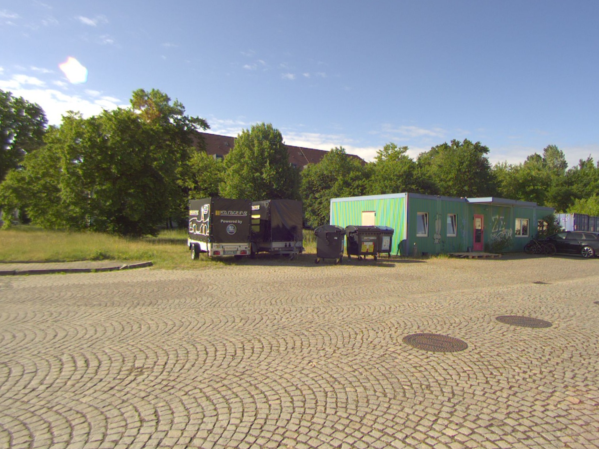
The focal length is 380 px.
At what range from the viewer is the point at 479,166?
54.1 m

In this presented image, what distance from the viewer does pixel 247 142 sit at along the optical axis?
44.6 metres

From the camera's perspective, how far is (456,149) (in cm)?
5367

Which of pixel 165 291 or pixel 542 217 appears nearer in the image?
pixel 165 291

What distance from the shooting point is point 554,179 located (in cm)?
7018

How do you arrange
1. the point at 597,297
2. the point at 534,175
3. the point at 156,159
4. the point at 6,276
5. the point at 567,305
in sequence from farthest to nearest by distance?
1. the point at 534,175
2. the point at 156,159
3. the point at 6,276
4. the point at 597,297
5. the point at 567,305

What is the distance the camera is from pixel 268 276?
10.5m

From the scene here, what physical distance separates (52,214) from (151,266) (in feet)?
90.5

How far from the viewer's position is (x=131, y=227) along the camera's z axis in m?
32.9

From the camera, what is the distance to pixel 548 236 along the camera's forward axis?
21.3 m

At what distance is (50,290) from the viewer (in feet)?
26.7

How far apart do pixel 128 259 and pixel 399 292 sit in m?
9.48

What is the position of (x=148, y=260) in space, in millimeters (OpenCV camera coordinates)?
(-5304, 1222, 13773)

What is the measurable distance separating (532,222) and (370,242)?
16.0 meters

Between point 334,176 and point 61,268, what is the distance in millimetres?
56535

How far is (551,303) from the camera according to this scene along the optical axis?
7.24 metres

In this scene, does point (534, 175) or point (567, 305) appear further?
point (534, 175)

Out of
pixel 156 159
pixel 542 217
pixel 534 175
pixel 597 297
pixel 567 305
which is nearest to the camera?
pixel 567 305

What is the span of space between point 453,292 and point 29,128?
223ft

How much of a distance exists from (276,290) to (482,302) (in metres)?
4.28

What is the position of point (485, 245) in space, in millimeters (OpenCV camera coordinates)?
(10944, 1208, 22095)

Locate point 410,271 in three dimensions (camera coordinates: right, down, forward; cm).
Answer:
(360, 145, 1228)

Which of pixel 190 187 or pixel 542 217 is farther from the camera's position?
pixel 190 187
